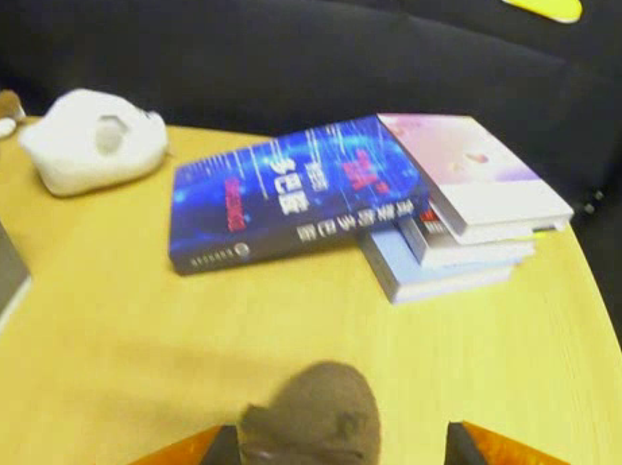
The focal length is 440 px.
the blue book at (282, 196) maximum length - 26 centimeters
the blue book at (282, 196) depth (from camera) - 44 centimeters
